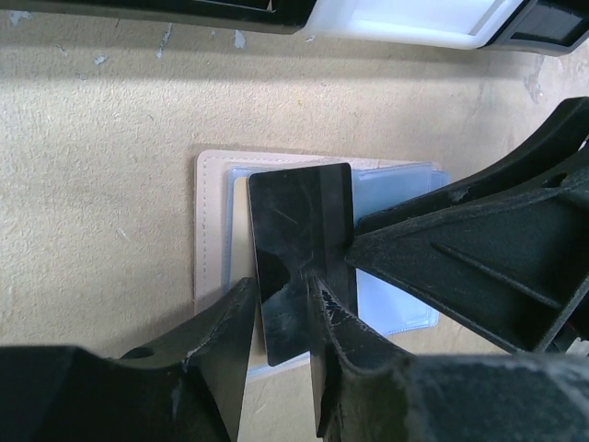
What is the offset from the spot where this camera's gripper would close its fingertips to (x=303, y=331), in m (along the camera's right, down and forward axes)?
(0.010, 0.027, 0.023)

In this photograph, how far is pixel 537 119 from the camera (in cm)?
30.8

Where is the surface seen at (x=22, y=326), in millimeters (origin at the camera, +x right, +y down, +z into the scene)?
(-88, 33, 113)

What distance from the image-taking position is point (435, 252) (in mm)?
146

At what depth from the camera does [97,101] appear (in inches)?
4.60

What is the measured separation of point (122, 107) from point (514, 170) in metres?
0.166

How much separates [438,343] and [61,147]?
25.7cm

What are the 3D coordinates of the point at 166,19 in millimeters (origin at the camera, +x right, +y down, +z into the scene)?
(-39, -59, 103)

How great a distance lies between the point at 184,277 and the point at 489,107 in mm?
243

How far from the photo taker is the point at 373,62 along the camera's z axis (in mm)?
186

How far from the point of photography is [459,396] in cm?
3.0

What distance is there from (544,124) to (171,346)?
18.8 cm

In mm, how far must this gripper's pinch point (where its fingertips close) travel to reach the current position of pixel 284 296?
16

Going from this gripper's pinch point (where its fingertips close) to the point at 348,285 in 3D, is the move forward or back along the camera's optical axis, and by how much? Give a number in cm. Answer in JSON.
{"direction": "forward", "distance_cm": 3.3}

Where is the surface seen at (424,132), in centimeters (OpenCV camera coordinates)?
(7.7, -5.6, 21.9)

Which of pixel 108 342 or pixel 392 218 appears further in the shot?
pixel 392 218

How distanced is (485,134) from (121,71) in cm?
24.2

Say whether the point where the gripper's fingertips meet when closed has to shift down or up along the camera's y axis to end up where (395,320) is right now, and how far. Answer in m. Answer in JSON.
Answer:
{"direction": "down", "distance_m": 0.034}

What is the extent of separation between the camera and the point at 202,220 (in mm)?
143

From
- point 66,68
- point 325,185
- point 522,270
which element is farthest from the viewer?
point 325,185

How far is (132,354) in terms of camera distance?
73 millimetres

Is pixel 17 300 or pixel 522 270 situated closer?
pixel 17 300

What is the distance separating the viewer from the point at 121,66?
12.0 cm

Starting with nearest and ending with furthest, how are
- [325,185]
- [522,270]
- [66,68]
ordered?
[66,68] → [522,270] → [325,185]

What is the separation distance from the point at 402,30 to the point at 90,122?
0.127 metres

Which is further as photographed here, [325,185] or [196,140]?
[325,185]

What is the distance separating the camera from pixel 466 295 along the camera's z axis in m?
0.147
